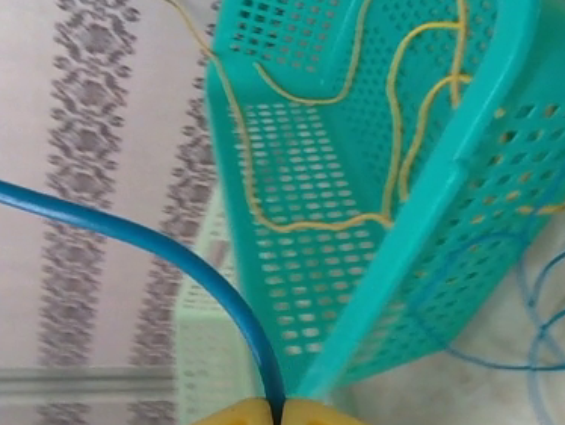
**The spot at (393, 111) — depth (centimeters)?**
40.8 centimeters

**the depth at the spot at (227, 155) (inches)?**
18.4 inches

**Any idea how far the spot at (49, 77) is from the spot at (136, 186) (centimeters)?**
16.2 centimeters

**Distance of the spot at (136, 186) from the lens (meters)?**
0.675 meters

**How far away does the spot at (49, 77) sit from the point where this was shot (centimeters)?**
55.9 centimeters

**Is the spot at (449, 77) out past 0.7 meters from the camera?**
no

